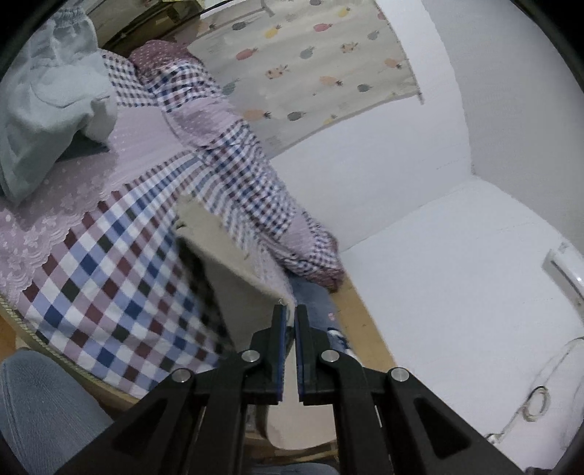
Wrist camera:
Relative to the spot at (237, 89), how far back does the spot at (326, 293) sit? 39.8 cm
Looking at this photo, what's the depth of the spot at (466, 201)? 172.5 cm
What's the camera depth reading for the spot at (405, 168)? 169.9 cm
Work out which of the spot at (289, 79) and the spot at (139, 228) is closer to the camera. The spot at (139, 228)
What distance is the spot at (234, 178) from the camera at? 103.6 cm
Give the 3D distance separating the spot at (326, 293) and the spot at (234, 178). 98.4 cm
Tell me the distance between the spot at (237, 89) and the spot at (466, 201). 230.3 cm
